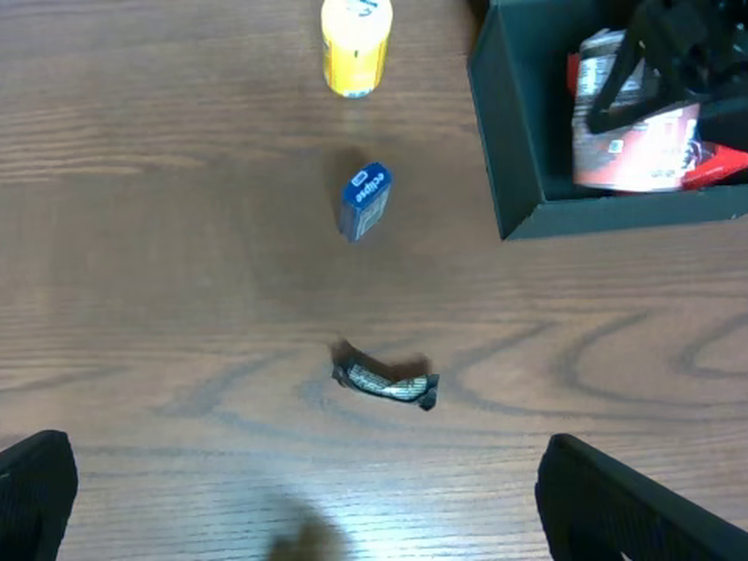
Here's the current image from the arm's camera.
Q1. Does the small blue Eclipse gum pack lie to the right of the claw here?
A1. yes

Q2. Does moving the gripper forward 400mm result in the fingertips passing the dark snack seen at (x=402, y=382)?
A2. yes

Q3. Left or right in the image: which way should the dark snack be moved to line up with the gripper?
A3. left

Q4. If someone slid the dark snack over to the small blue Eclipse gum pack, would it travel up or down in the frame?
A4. up

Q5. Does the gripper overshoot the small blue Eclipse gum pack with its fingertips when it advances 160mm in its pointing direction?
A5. no

